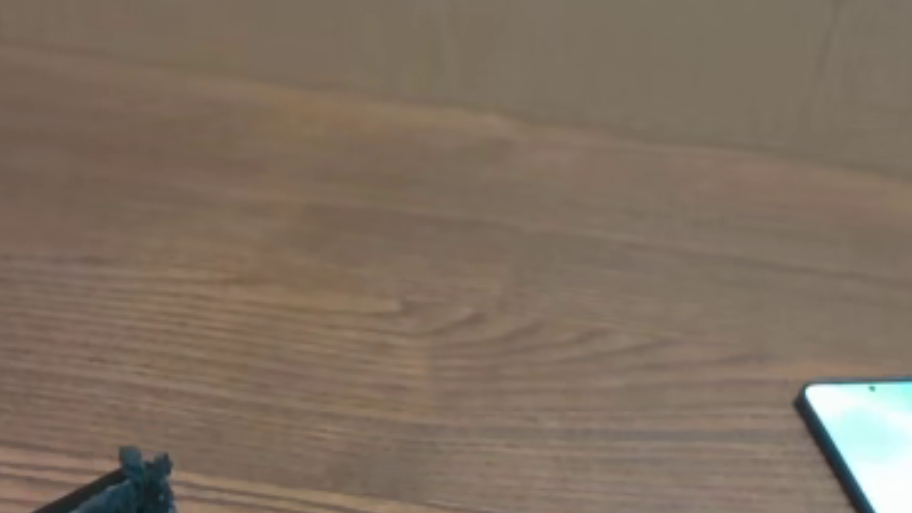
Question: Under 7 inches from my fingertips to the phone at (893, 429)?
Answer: no

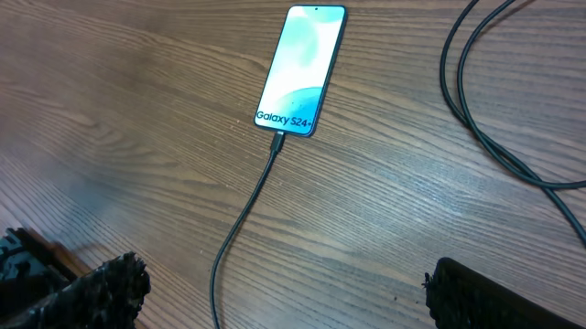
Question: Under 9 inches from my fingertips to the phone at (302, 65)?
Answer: no

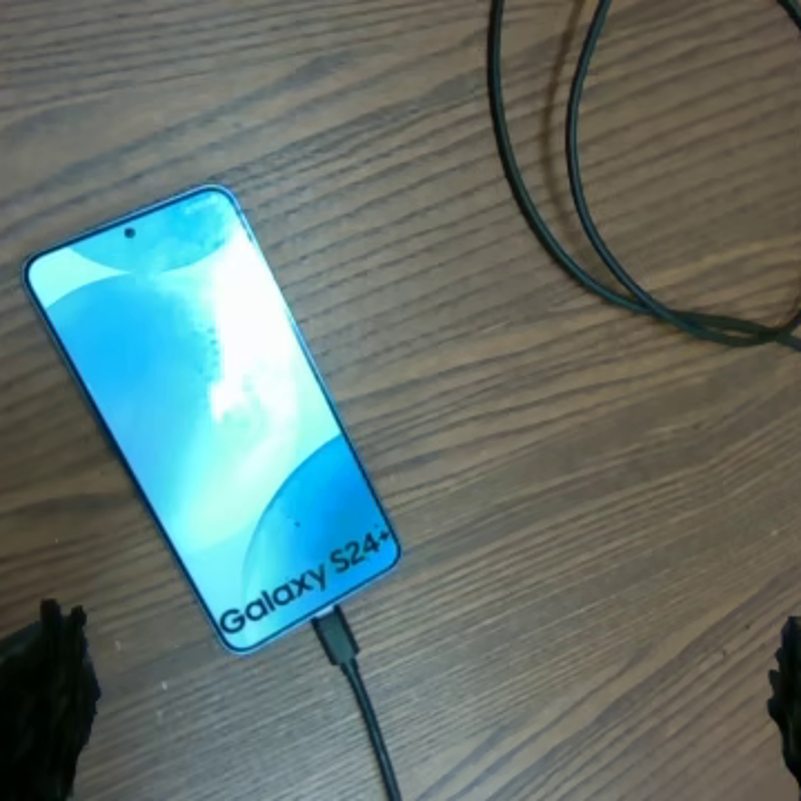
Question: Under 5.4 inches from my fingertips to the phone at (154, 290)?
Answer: no

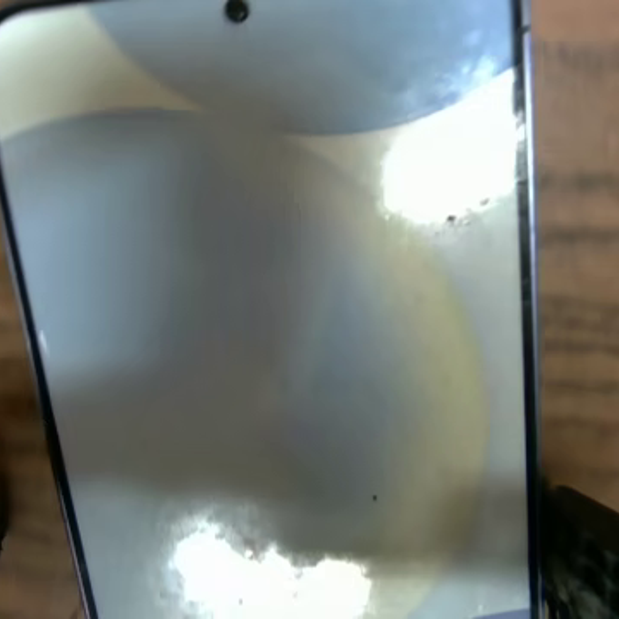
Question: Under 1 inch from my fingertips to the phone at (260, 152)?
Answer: no

